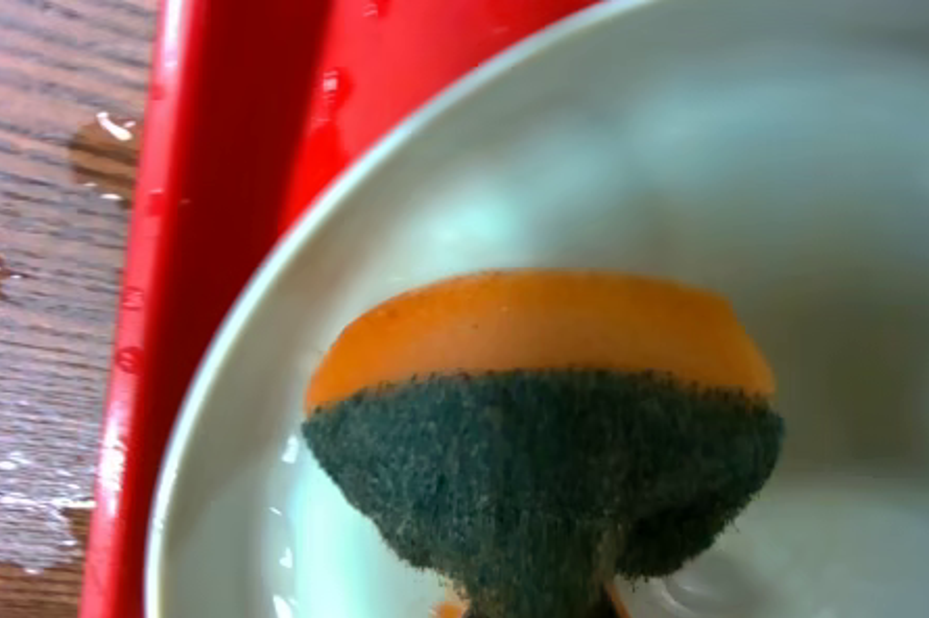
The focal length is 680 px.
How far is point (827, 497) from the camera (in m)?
0.124
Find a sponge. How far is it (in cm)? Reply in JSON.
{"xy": [541, 426], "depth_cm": 7.5}
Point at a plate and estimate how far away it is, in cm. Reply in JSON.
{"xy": [913, 168], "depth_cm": 10.0}
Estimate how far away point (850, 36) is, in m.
0.091
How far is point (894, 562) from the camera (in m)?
0.134
